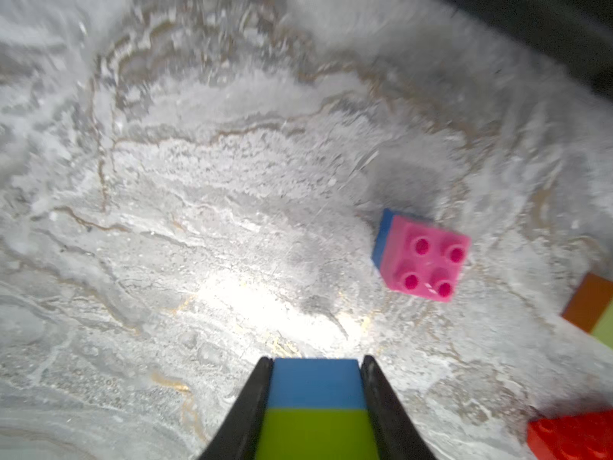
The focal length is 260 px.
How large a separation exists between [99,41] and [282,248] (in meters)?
0.138

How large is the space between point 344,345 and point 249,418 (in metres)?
0.112

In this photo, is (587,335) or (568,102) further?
(587,335)

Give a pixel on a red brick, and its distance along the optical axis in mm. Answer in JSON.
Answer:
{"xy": [594, 436], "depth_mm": 159}

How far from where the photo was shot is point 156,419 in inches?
7.36

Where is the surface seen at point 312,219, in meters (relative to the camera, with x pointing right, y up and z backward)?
(0.003, 0.006, -0.152)

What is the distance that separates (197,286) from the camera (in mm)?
164

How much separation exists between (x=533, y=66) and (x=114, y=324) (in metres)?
0.283

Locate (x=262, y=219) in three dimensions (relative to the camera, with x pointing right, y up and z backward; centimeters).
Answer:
(-2.6, 0.6, -15.3)

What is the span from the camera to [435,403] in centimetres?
17.7

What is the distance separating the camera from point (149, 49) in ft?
0.446

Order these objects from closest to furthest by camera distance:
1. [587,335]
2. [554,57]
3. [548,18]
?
[548,18], [554,57], [587,335]

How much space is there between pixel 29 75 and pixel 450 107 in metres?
0.225

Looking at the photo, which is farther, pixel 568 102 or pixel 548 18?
pixel 568 102

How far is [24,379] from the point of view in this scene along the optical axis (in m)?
0.184

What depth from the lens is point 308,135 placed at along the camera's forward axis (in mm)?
142

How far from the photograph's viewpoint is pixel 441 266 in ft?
0.381

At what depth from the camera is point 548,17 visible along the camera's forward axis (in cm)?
9.7
